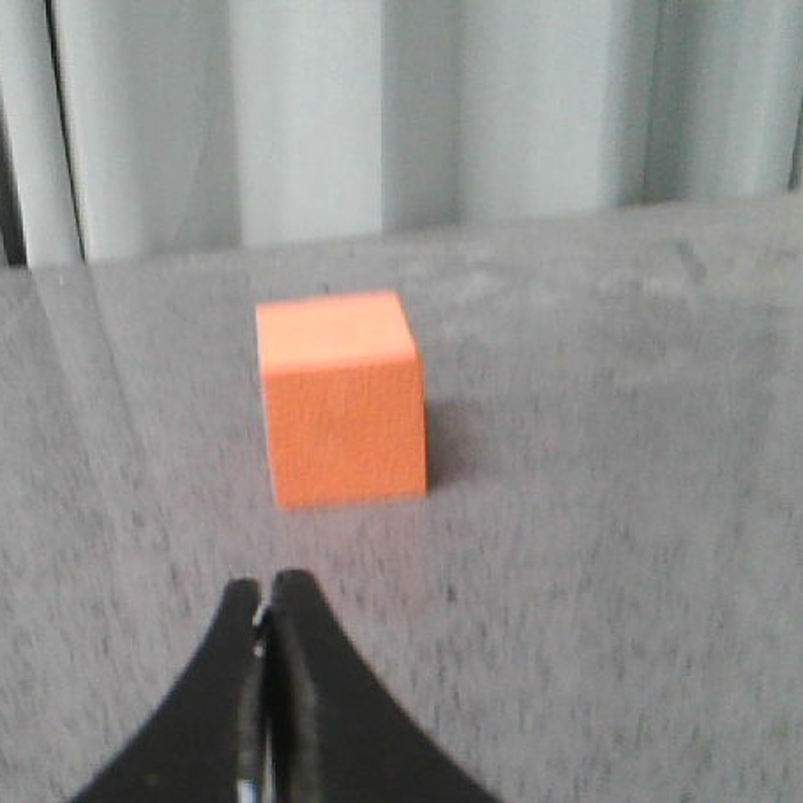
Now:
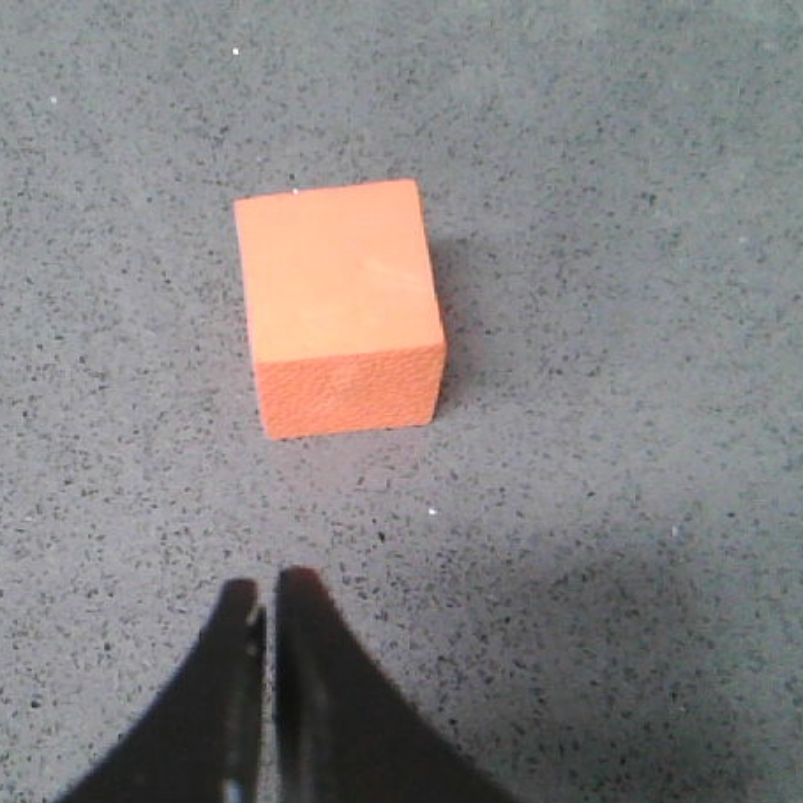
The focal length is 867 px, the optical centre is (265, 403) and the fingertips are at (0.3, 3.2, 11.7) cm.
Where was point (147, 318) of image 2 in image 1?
[180, 445]
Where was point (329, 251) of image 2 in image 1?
[327, 325]
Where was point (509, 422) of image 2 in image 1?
[498, 491]
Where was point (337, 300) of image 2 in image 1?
[332, 344]
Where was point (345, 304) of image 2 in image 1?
[337, 346]
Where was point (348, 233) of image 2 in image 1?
[343, 317]
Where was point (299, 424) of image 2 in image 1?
[305, 481]
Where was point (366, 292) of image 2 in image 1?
[355, 341]
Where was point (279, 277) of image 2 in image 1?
[287, 337]
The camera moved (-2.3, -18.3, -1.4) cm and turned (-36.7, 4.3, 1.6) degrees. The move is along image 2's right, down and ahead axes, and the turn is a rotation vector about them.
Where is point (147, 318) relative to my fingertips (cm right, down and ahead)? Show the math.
In image 1: (180, 445)
Lens distortion: small
Corrected for the turn = (180, 445) rotated by (36.7, -4.3, -1.6) degrees = (79, -179)
Parallax in y = -179 - 318 = -497 px
Pixels from centre = -179 - 403 = -582 px
Depth = (focal length * move down - pixels from centre * move ahead) / parallax = (867 * (-18.3) - (-582) * (-1.4)) / (-497) = (-15866.1 - 814.8) / (-497) = -16680.9 / (-497) = 33.6 cm
Right of the camera = (x - centre x) * depth / focal length = (147 - 265) * 33.6 / 867 = -4.6 cm
Down from the camera = (y - centre y) * depth / focal length = (318 - 403) * 33.6 / 867 = -3.3 cm
Offset = (right, down, depth) - fingertips = (-4.6, -3.3, 33.6) - (0.3, 3.2, 11.7) = (-4.9, -6.5, 21.9) cm
Between the fingers? no
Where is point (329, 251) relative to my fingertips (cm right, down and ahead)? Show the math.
In image 1: (327, 325)
Lens distortion: small
Corrected for the turn = (327, 325) rotated by (36.7, -4.3, -1.6) degrees = (256, -374)
Parallax in y = -374 - 251 = -625 px
Pixels from centre = -374 - 403 = -777 px
Depth = (focal length * move down - pixels from centre * move ahead) / parallax = (867 * (-18.3) - (-777) * (-1.4)) / (-625) = (-15866.1 - 1087.8) / (-625) = -16953.9 / (-625) = 27.1 cm
Right of the camera = (x - centre x) * depth / focal length = (329 - 265) * 27.1 / 867 = 2.0 cm
Down from the camera = (y - centre y) * depth / focal length = (251 - 403) * 27.1 / 867 = -4.8 cm
Offset = (right, down, depth) - fingertips = (2.0, -4.8, 27.1) - (0.3, 3.2, 11.7) = (1.7, -8.0, 15.4) cm
Between the fingers? no
